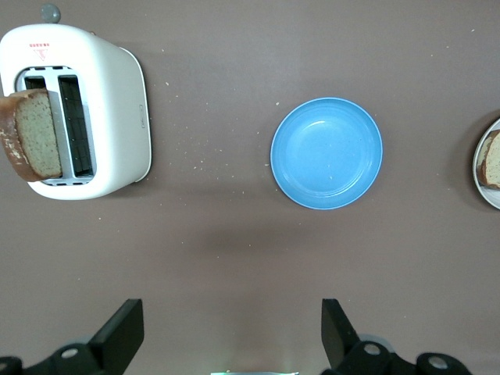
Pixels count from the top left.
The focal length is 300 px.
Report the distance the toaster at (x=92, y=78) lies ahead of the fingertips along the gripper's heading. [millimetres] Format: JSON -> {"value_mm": 227}
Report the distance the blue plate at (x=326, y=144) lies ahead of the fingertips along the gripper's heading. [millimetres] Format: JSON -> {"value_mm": 394}
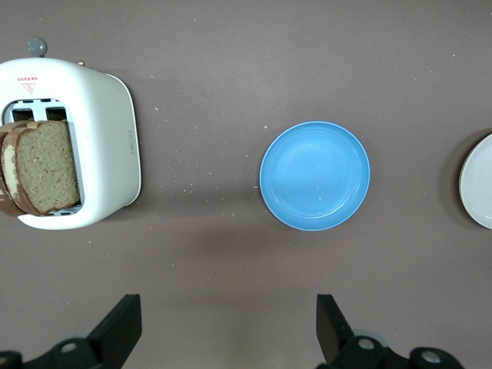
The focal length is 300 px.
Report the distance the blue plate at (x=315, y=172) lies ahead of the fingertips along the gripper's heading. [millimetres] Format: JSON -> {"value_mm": 389}
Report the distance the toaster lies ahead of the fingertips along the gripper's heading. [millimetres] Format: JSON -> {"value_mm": 214}
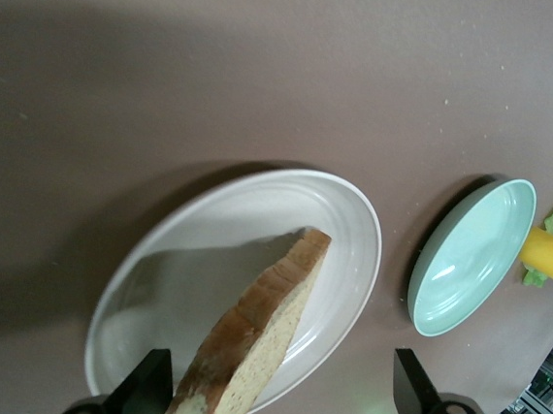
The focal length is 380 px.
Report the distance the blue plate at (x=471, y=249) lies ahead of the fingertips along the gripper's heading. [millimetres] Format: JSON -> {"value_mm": 270}
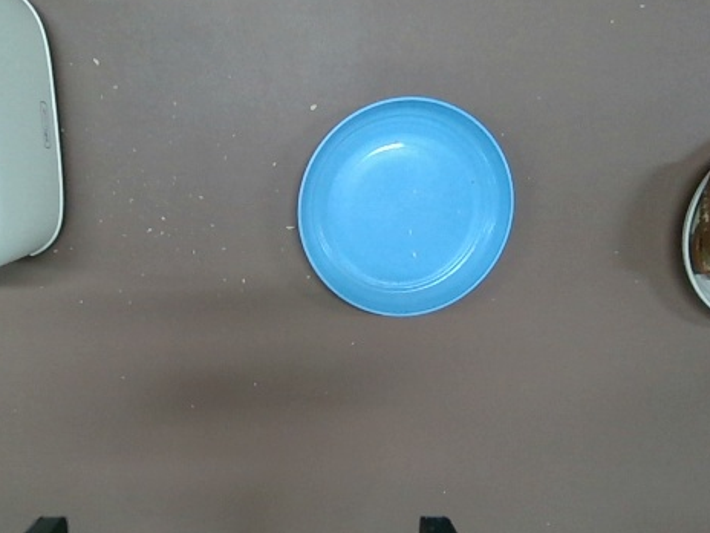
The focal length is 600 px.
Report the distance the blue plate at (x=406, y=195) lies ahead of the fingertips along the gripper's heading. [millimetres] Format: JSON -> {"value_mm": 403}
